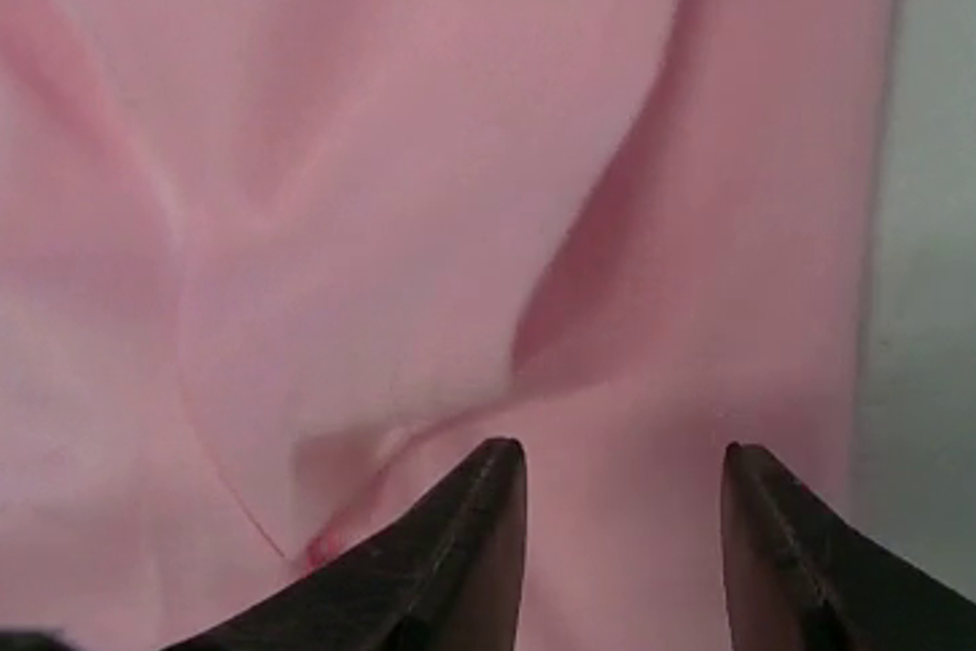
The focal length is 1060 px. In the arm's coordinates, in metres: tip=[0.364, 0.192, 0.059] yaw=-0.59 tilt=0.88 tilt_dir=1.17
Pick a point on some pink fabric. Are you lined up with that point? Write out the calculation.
Pink fabric: at (364, 76)
Where the gripper would land if it went straight down: (664, 414)
Error right in the picture ≈ -0.059 m
Error up in the picture ≈ 0.065 m
Picture right, in the arm's axes = (cos(yaw), sin(yaw)) = (cos(-0.59), sin(-0.59)) = (0.831, -0.556)
Picture up, in the arm's axes = (-sin(yaw), cos(yaw)) = (0.556, 0.831)
Move = error right × picture right + error up × picture up = -0.059 × (0.831, -0.556) + 0.065 × (0.556, 0.831) = (-0.013, 0.087) m
Goal = tip + move = (0.364, 0.192) + (-0.013, 0.087) = (0.351, 0.279) m
Distance to move = √((-0.013)² + 0.087²) = 0.088 m
Lined up (within 0.02 m)? 0.088 ≥ 0.02, so no
